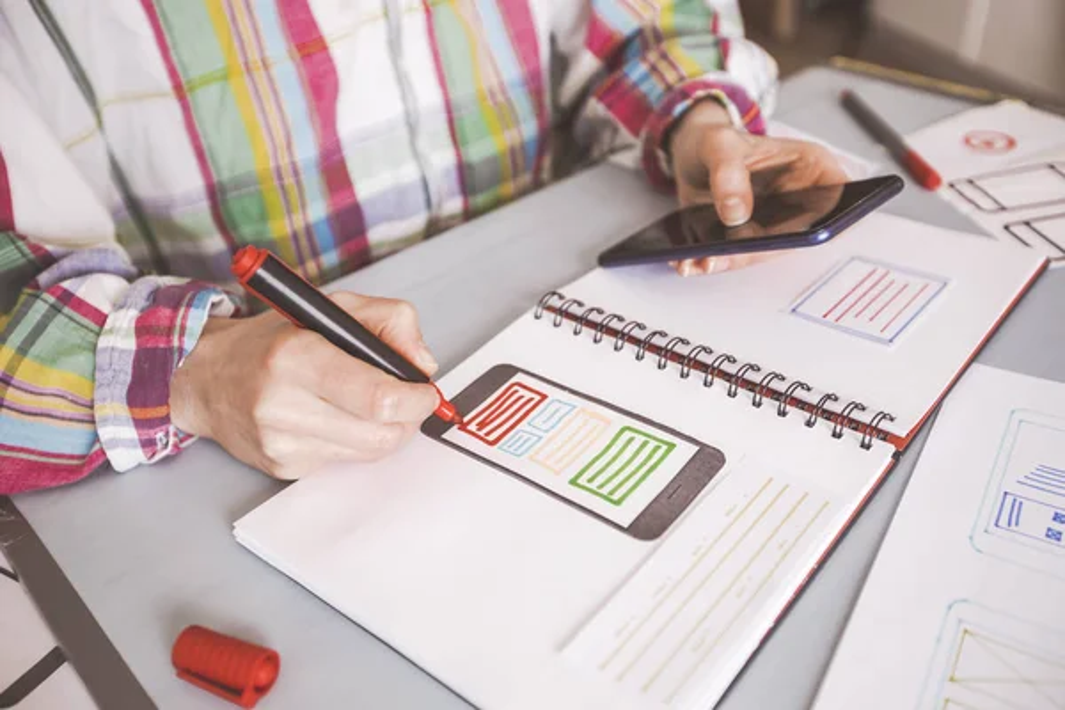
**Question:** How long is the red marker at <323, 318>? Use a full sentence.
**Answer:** A ruler laid along the red marker at <323, 318> would read about 11.2 cm.

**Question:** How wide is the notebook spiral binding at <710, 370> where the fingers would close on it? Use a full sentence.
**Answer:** The real-world width of the notebook spiral binding at <710, 370> is close to 1.6 cm.

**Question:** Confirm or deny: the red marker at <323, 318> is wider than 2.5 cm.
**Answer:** No.

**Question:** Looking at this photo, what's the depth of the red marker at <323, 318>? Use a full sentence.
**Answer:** The scene depth at the red marker at <323, 318> is 48.0 cm.

